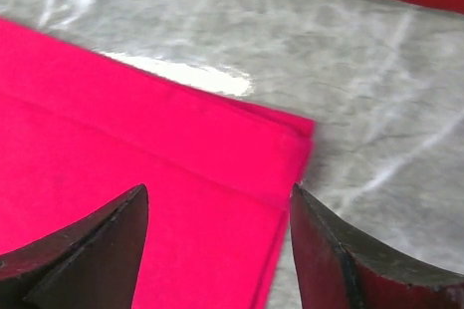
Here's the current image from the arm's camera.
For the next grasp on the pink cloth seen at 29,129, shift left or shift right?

Left.

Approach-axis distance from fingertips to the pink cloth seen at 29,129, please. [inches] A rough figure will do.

4 inches.

